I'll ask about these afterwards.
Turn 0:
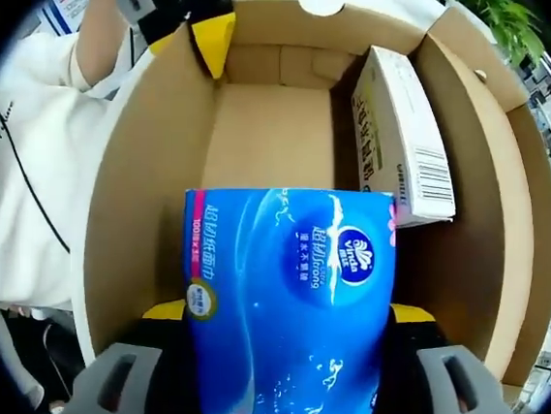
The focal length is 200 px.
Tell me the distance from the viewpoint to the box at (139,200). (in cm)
7.7 centimeters

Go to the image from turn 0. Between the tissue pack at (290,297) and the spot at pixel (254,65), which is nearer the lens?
the tissue pack at (290,297)

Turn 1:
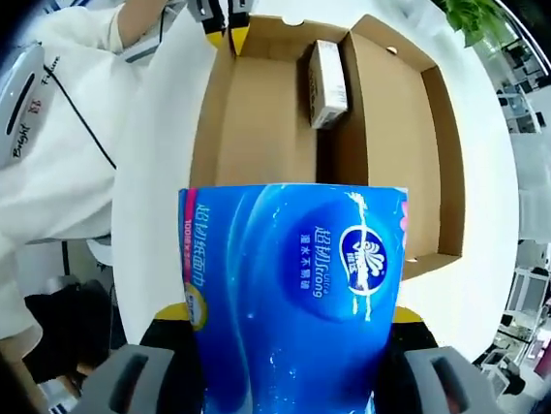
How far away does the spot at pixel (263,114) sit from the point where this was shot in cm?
25.5 centimeters

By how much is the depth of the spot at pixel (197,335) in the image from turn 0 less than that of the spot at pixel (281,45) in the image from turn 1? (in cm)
15.6 centimeters

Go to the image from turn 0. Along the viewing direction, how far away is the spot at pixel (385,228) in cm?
7.6 centimeters

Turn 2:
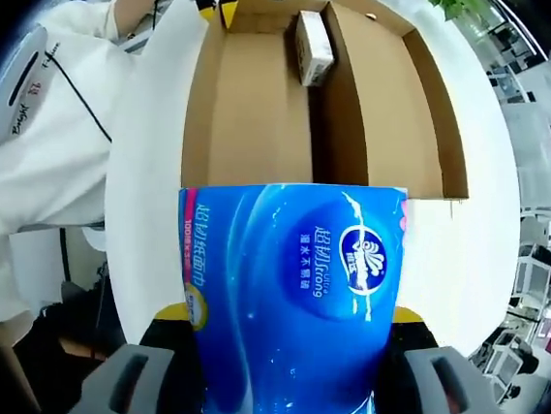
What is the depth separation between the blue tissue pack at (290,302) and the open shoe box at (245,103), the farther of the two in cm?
18.1 centimeters

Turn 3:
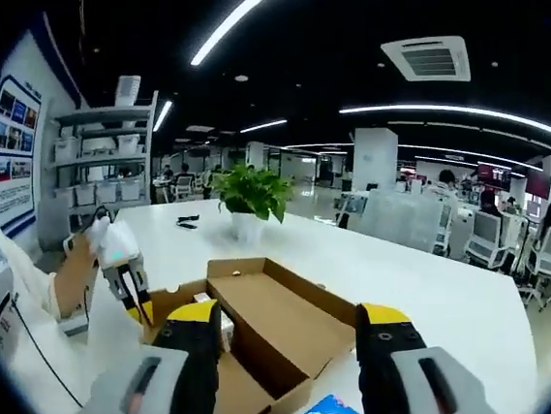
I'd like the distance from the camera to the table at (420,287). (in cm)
47.9 centimeters

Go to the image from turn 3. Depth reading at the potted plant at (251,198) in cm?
81.3 centimeters

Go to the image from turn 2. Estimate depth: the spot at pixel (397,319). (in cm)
7.1 centimeters

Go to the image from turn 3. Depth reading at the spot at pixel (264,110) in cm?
428.2 centimeters

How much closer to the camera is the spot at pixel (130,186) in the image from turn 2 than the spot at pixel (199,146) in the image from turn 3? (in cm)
504.2 centimeters

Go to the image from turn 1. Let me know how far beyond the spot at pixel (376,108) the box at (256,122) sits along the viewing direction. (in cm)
7.6 centimeters

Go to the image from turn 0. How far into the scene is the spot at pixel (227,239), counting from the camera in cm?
7.2 centimeters

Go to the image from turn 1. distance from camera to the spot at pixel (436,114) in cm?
21.0 centimeters

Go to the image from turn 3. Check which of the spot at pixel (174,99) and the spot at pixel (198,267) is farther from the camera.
the spot at pixel (174,99)

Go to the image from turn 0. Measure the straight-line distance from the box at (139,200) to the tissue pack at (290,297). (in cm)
7.5 centimeters

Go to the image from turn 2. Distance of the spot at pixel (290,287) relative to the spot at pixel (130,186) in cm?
26.6 centimeters

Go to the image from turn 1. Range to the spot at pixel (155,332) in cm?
6.2 centimeters

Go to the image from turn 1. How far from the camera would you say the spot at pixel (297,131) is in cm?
25.8 centimeters

